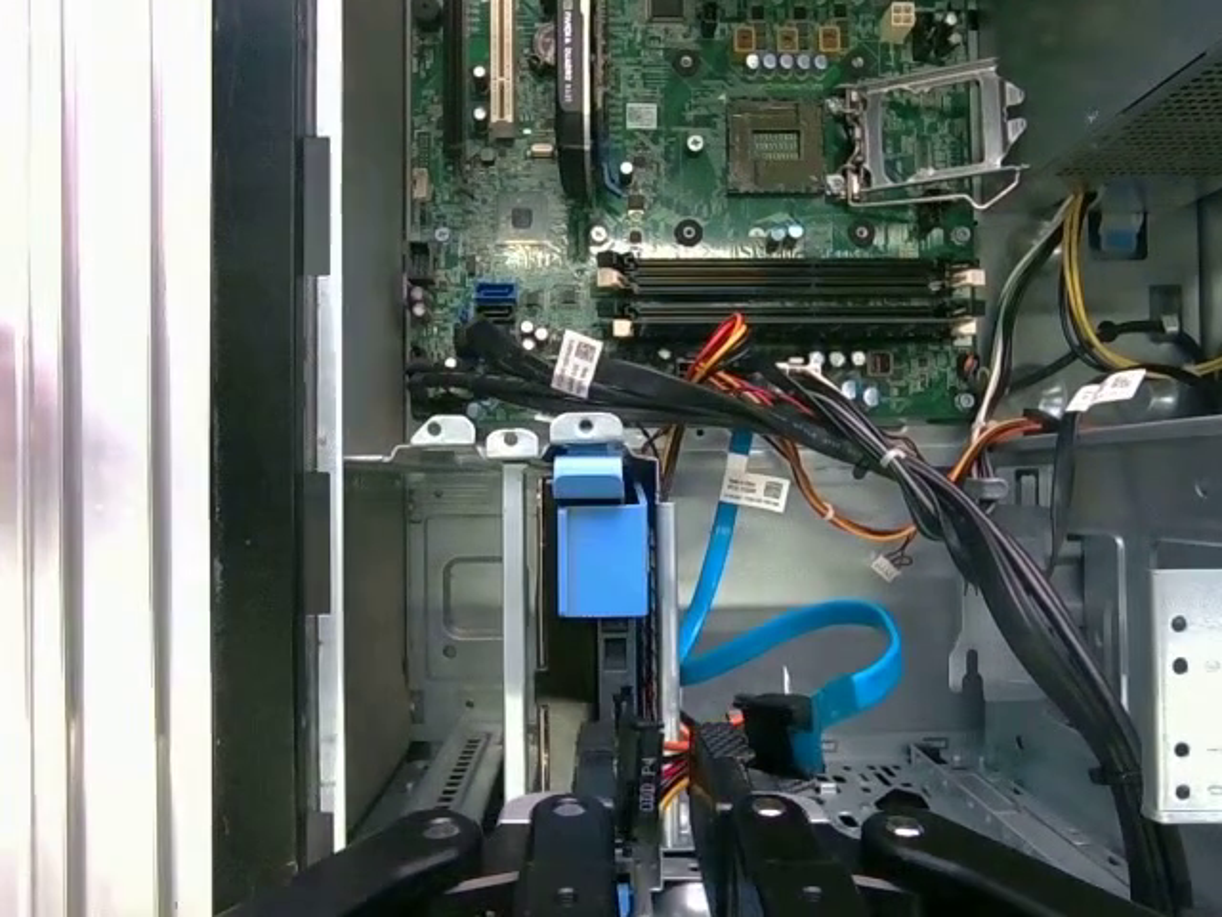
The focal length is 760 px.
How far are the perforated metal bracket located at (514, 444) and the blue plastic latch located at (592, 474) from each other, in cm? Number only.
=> 2.2
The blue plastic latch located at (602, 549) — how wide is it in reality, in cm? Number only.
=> 2.1
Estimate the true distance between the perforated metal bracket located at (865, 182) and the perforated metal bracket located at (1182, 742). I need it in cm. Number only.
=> 23.9
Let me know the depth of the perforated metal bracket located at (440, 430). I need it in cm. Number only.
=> 18.2
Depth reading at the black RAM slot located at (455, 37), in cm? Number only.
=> 31.8
